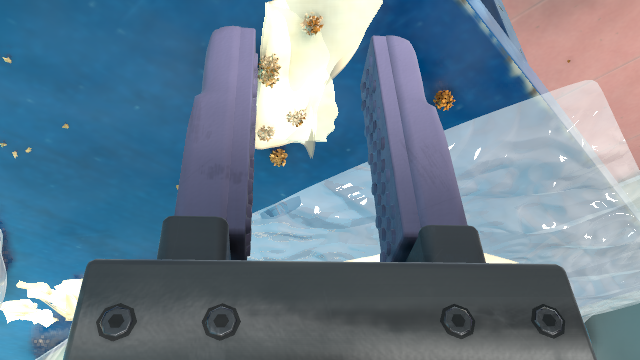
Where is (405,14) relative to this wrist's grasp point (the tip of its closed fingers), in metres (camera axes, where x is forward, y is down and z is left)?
(0.024, -0.018, -0.027)

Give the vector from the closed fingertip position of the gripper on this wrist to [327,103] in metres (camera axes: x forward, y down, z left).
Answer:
(0.051, 0.004, -0.005)

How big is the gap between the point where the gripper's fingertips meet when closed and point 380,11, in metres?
0.036

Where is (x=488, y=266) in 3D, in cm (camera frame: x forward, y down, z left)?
(7.5, 1.3, -2.5)

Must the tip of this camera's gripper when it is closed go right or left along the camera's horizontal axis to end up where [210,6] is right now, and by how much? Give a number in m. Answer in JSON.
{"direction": "left", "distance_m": 0.029}

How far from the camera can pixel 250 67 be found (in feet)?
0.361

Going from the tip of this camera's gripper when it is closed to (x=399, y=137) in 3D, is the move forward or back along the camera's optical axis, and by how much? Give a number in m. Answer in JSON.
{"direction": "back", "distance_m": 0.024}

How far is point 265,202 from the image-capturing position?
22.8 centimetres

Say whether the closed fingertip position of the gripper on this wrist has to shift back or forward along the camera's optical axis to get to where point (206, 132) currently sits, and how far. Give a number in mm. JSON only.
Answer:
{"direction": "back", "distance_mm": 30}

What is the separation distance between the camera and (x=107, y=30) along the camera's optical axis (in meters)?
0.150

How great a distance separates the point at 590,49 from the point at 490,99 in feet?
3.585

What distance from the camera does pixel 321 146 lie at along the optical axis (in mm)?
198

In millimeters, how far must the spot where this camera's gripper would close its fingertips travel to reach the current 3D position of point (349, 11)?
31

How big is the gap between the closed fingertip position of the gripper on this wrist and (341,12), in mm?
30

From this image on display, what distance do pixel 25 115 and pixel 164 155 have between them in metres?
0.048

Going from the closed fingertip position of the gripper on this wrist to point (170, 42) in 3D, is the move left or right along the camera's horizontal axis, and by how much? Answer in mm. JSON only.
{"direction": "left", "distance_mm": 43}

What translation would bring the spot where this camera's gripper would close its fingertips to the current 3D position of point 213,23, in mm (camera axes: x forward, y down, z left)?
(23, -16, 29)

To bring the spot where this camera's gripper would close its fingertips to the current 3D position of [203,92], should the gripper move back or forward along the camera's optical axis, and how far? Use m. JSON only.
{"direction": "back", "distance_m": 0.022}

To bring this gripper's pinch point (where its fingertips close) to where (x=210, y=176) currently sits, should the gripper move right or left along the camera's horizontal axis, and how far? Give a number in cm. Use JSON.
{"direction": "left", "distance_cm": 1.7}

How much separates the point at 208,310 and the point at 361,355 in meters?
0.021
